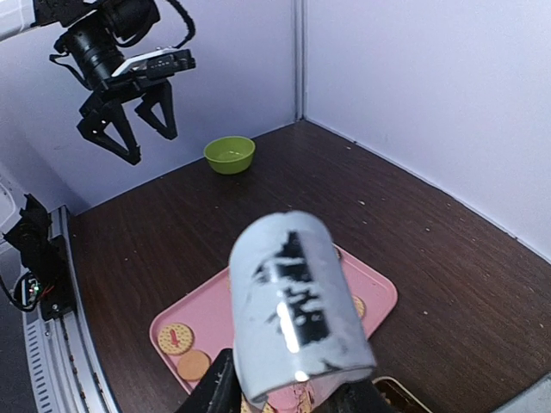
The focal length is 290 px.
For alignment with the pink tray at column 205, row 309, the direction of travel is left.
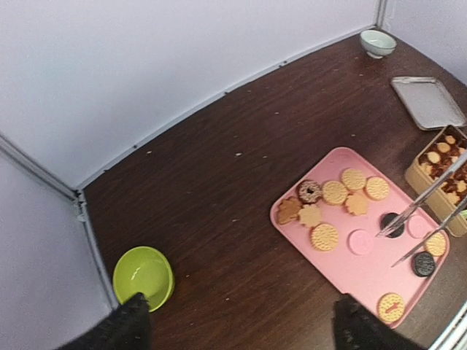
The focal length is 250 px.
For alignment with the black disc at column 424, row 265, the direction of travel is right.
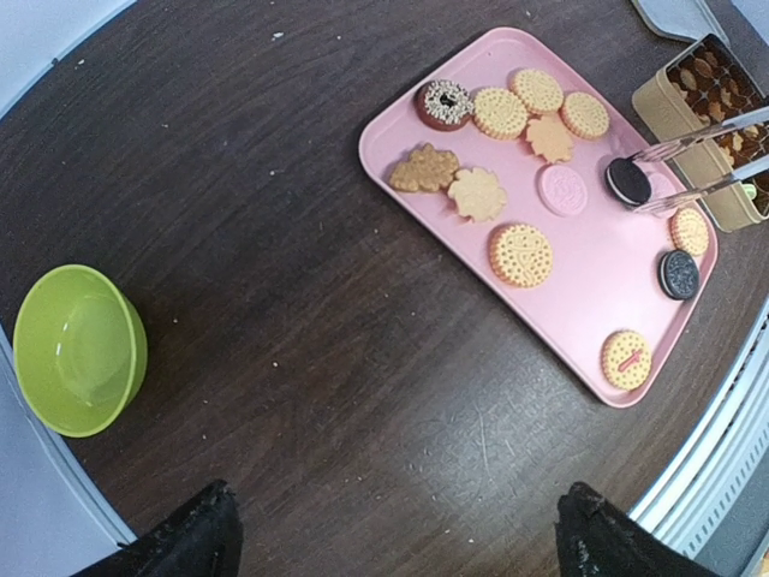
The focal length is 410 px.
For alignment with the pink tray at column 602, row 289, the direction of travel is right.
